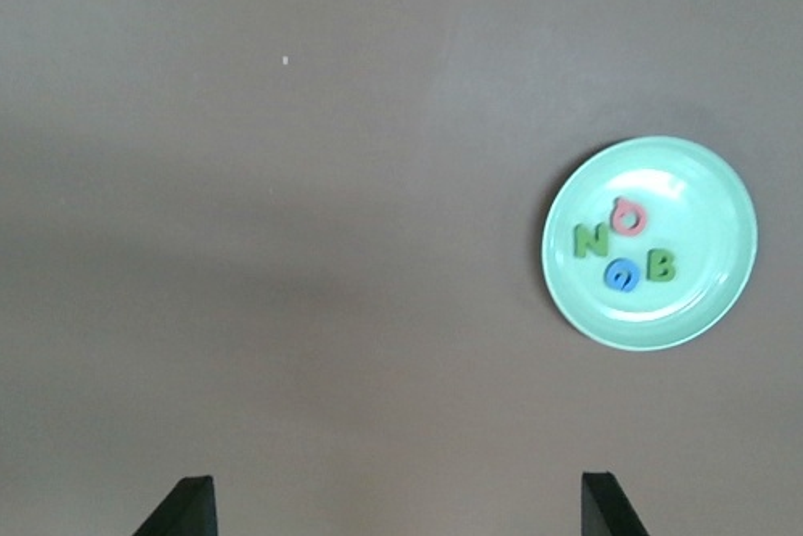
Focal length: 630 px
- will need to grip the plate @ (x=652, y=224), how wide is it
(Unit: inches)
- approx. 7.7 in
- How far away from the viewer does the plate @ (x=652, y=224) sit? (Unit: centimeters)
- approx. 58.3 cm
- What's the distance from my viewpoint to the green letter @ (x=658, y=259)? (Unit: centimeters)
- approx. 58.7 cm
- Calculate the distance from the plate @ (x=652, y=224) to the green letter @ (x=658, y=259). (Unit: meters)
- approx. 0.034 m
